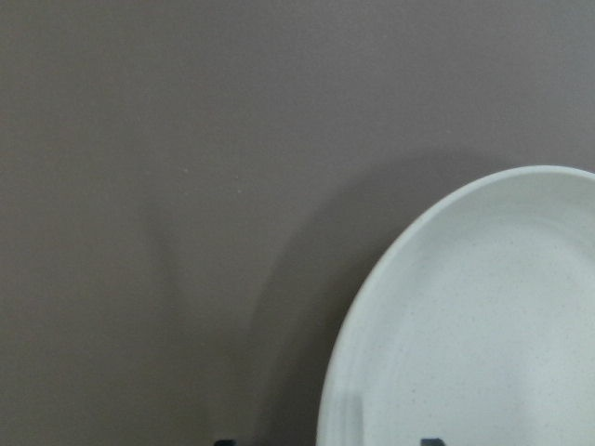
Compared with point <41, 297>, point <483, 302> is farther from the lens by 5.0 centimetres.
Between point <543, 32> and point <231, 228>, the distance is 18.4 centimetres.
The straight-line distance between point <41, 297> and point <482, 128> is 19.1 centimetres.
Point <543, 32> appears at a camera distance of 21.4 centimetres.
Looking at point <270, 317> and point <482, 128>, the one further back is point <482, 128>.
The depth of point <231, 228> is 16.0 centimetres.
The segment joining point <270, 317> and point <483, 302> has a length of 9.7 centimetres.
